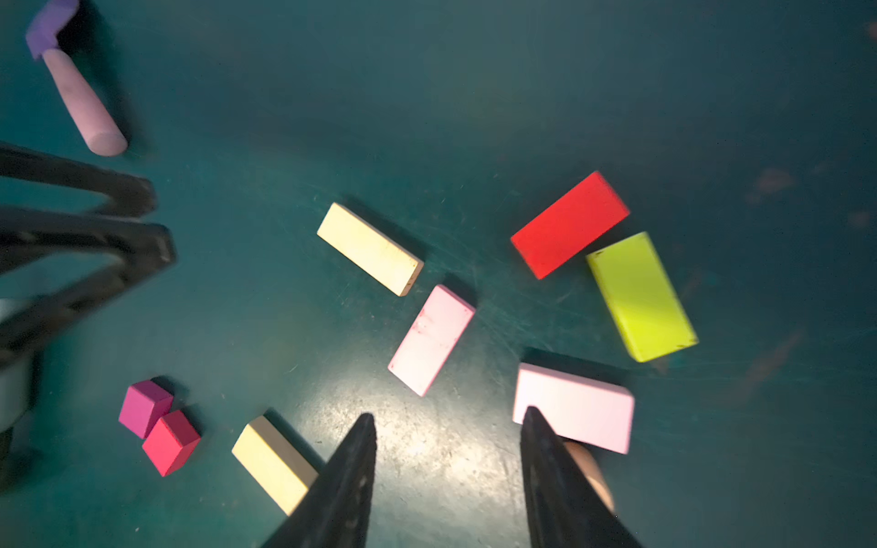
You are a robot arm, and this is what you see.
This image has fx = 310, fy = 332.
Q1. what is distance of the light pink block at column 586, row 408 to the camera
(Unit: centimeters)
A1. 16.9 cm

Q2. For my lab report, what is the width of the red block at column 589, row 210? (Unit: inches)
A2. 1.1 in

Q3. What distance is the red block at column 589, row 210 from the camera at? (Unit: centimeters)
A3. 17.4 cm

